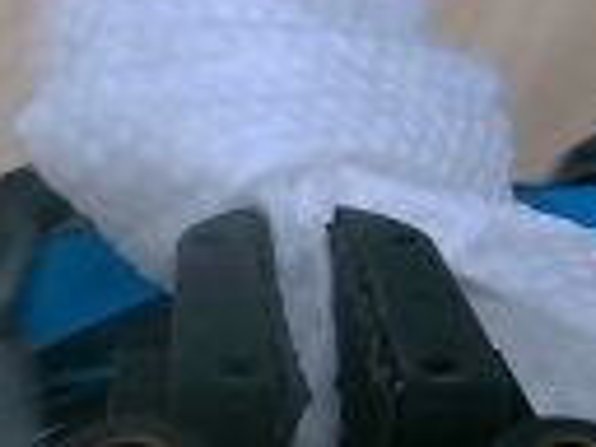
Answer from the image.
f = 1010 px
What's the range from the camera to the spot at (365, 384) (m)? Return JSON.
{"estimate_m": 0.075}
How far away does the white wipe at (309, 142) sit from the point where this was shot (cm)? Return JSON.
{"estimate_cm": 9.8}
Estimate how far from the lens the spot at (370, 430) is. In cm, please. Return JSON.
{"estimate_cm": 7.4}
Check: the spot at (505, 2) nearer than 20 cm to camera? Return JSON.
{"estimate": false}
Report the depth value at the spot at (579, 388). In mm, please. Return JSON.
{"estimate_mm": 88}
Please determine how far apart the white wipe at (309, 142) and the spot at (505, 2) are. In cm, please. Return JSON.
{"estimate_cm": 16.3}
